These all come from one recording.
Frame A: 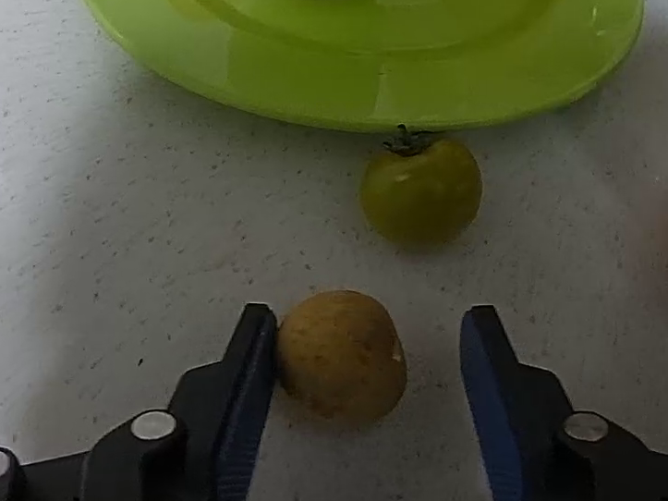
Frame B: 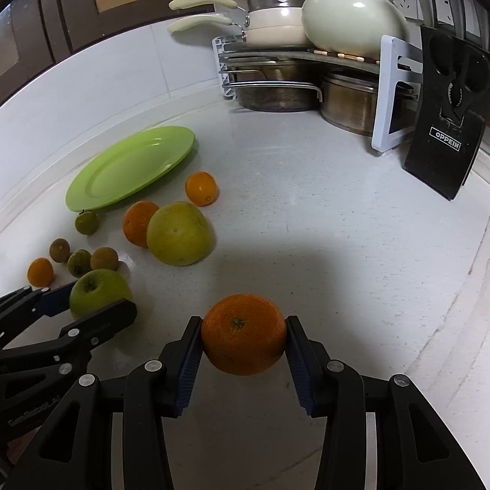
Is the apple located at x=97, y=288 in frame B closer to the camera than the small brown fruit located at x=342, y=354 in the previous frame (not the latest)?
no
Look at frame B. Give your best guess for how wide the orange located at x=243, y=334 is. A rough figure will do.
4 centimeters
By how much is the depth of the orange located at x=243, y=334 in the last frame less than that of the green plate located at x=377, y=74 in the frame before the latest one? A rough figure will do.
7 centimeters
